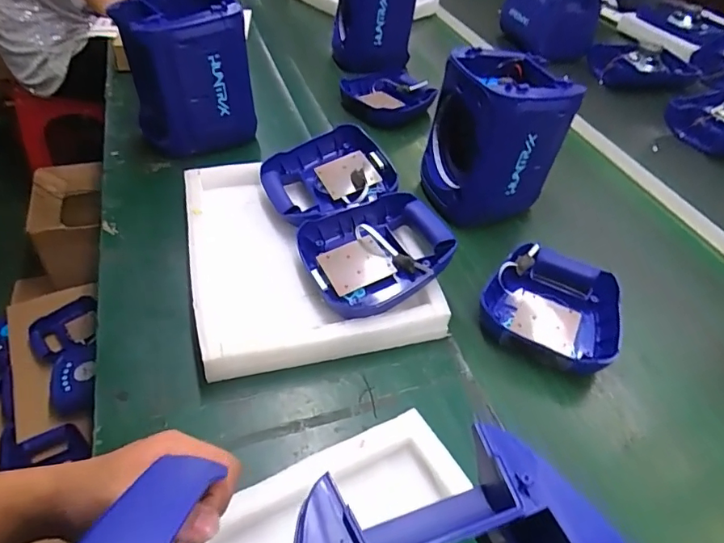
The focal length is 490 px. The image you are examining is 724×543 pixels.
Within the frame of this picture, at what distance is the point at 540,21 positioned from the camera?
1.26 metres

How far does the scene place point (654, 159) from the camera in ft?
3.38

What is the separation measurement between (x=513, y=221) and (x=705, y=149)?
0.58m

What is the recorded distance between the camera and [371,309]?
0.57m

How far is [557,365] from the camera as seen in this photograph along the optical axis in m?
0.59

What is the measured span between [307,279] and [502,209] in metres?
0.35

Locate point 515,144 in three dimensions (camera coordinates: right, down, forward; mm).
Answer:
(210, -174, 675)

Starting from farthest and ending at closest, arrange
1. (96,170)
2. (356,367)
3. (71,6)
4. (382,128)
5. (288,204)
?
(96,170), (71,6), (382,128), (288,204), (356,367)

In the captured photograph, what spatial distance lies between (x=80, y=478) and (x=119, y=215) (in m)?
0.49

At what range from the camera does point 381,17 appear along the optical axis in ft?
3.62

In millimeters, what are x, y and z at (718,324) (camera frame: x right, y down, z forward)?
(518, 77, 717)

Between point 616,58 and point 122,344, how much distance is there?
51.22 inches

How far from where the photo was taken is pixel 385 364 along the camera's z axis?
1.893ft

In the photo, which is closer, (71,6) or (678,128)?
(678,128)

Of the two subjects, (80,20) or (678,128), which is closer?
(678,128)

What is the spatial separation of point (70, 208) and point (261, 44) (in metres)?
0.88

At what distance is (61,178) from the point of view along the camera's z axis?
5.044ft

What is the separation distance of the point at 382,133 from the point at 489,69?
0.32 meters

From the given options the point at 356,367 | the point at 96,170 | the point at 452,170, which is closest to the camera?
the point at 356,367

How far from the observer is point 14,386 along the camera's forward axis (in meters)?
1.30

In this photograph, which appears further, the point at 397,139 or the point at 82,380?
the point at 82,380

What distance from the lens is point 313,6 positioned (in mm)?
1473

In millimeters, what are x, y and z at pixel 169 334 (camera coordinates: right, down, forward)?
(-221, 72, 567)
